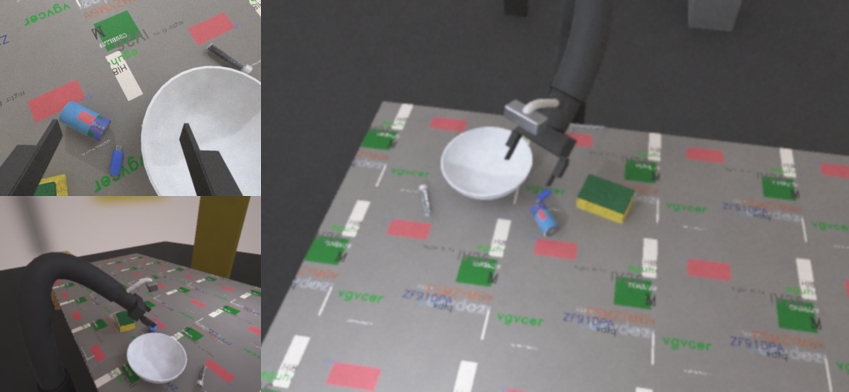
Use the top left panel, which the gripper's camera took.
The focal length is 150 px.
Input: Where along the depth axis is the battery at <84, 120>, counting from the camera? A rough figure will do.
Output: 8 inches
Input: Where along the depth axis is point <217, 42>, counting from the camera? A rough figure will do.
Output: 10 inches
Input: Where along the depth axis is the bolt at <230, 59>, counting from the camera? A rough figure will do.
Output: 10 inches
